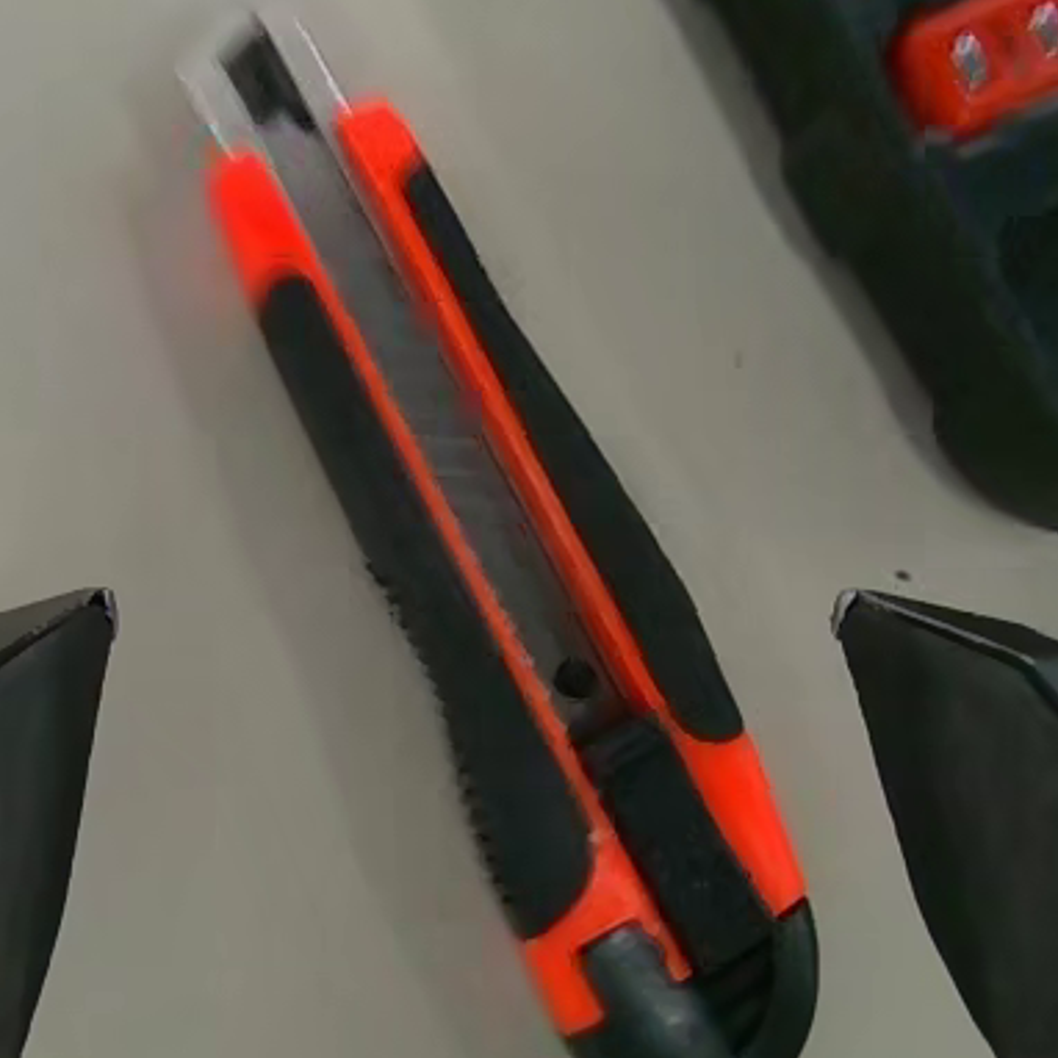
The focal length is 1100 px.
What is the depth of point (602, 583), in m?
0.140
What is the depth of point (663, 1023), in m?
0.134
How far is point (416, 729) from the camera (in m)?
0.145
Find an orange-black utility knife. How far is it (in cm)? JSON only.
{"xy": [635, 846], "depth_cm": 13.6}
